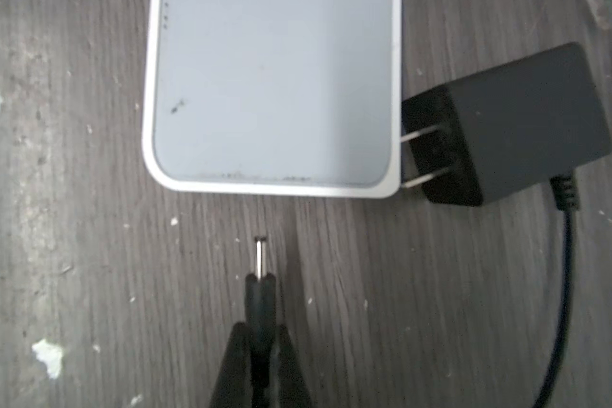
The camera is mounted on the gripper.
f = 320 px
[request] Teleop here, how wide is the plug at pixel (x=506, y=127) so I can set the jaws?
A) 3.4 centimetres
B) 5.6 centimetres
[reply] A
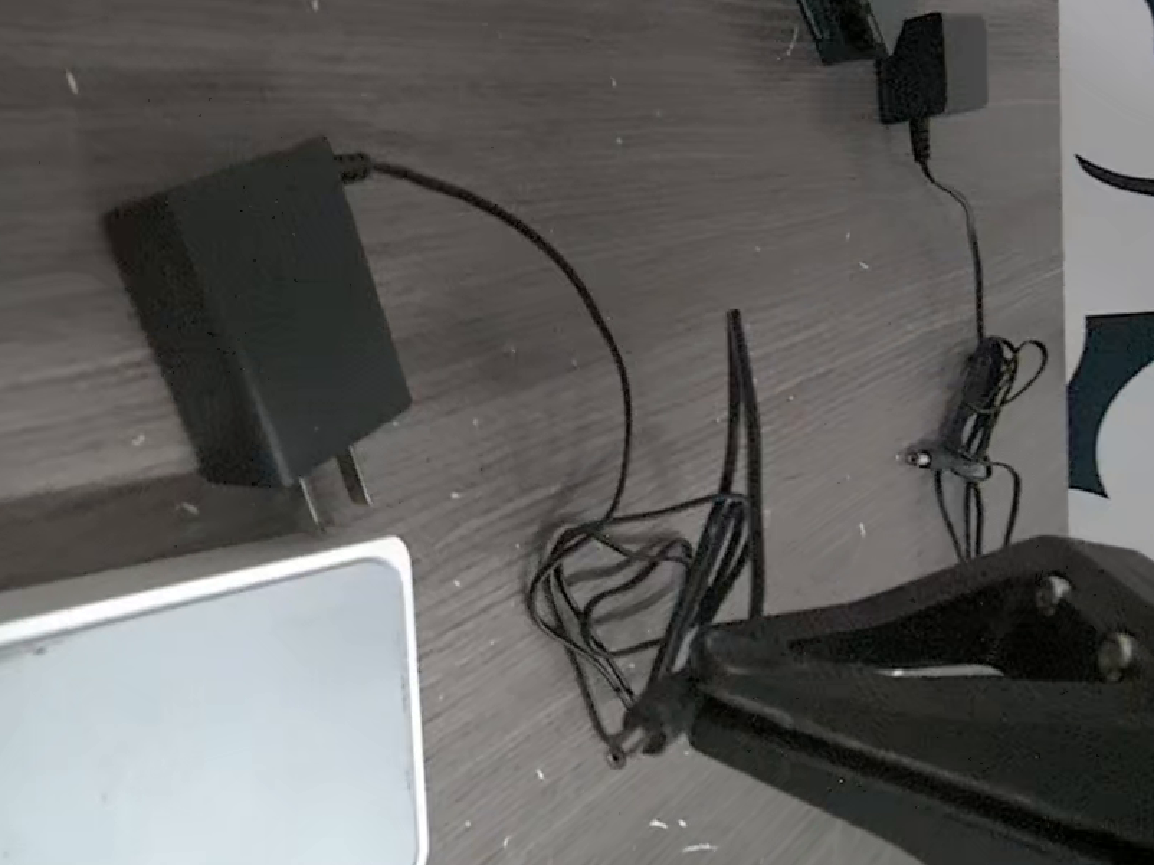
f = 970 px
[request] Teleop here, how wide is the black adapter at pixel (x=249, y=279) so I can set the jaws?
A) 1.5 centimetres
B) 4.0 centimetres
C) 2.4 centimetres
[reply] B
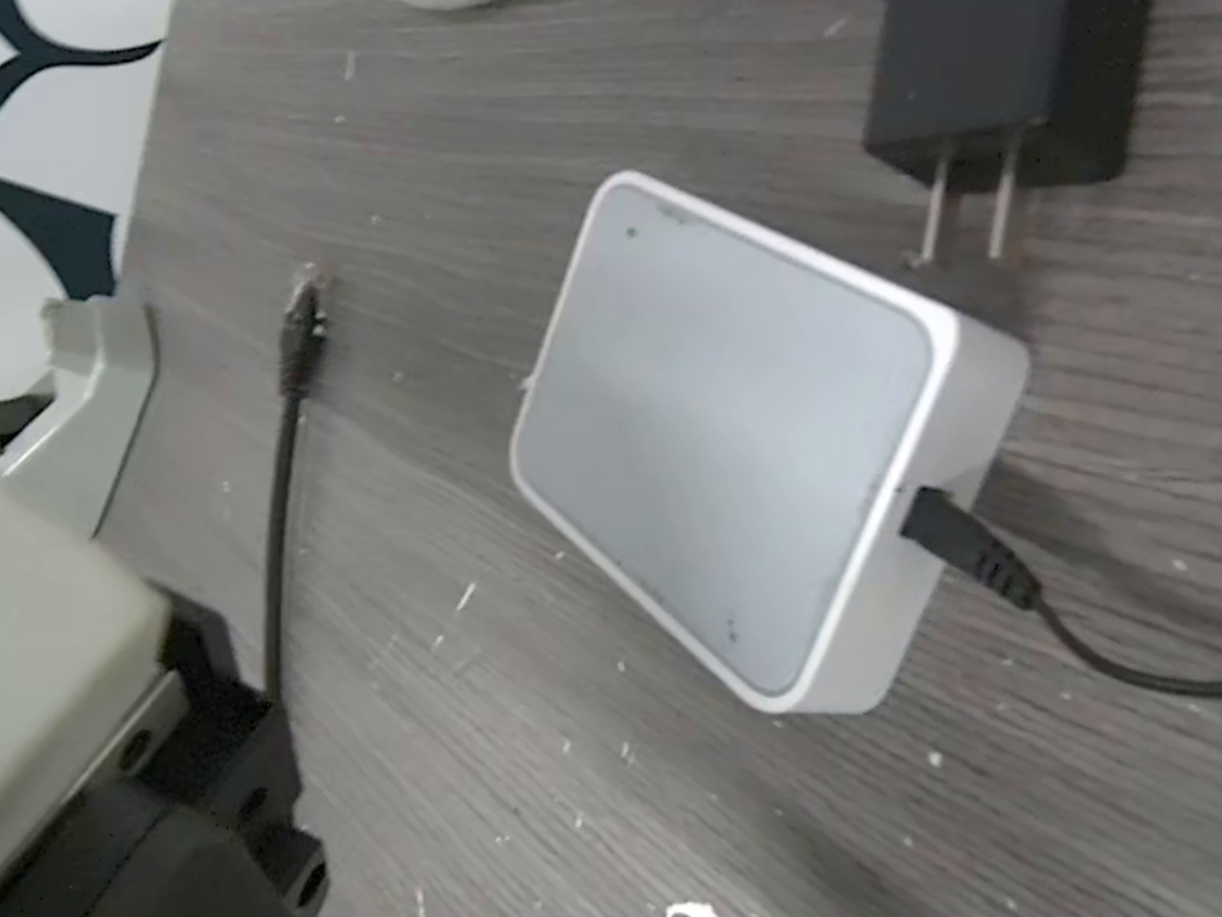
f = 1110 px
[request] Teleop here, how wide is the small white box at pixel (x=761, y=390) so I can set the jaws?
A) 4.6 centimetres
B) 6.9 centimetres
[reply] B
